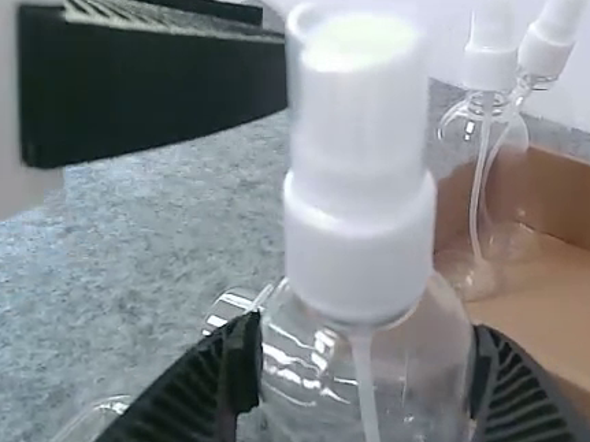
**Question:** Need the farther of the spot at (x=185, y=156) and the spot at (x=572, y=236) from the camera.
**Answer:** the spot at (x=185, y=156)

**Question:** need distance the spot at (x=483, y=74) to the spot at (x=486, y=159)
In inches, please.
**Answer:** 2.1 inches

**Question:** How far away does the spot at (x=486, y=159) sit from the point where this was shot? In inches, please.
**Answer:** 11.9 inches

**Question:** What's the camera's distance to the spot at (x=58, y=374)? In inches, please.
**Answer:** 10.9 inches

